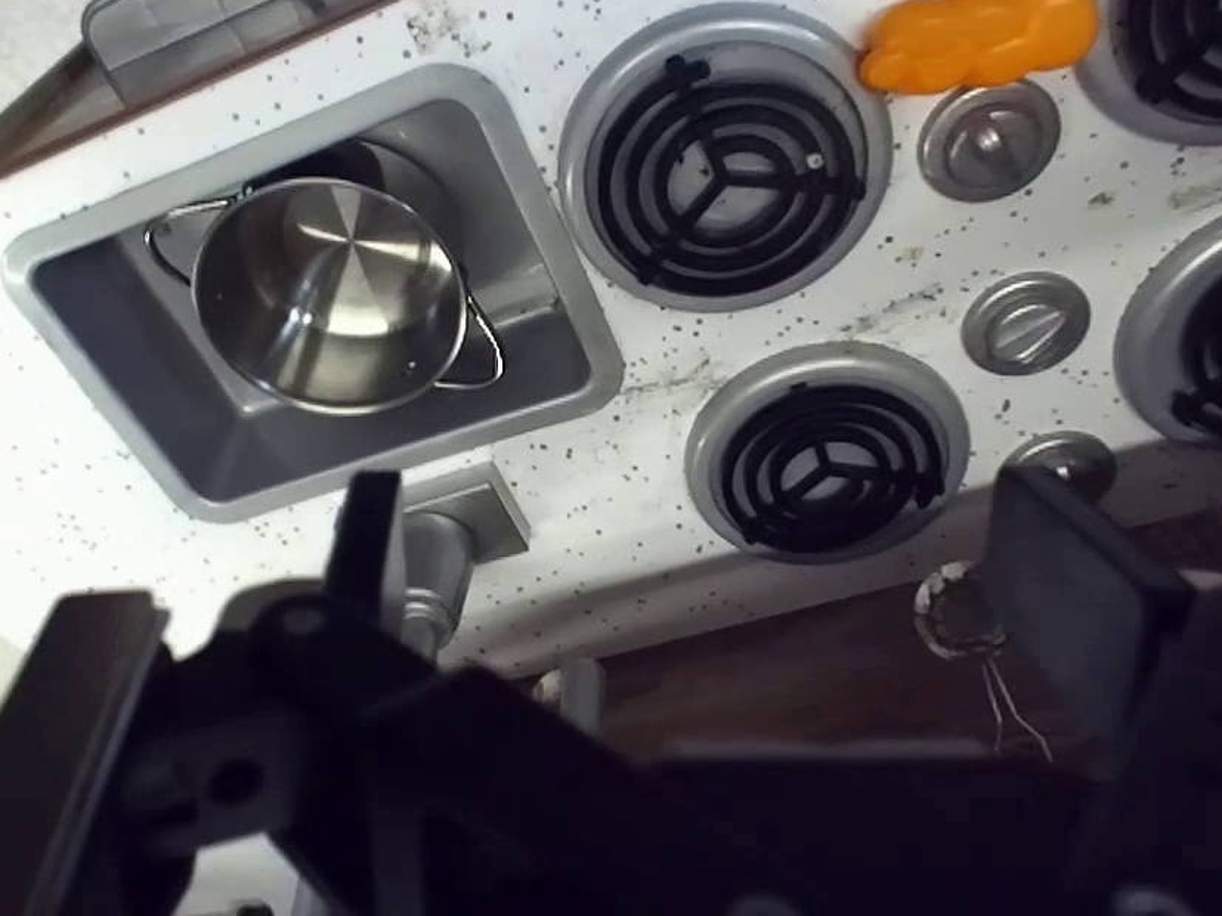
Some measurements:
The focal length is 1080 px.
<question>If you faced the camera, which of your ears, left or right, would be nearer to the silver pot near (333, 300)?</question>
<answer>Right.</answer>
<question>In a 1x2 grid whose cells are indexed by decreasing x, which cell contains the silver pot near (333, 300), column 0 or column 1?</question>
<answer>Column 1.</answer>
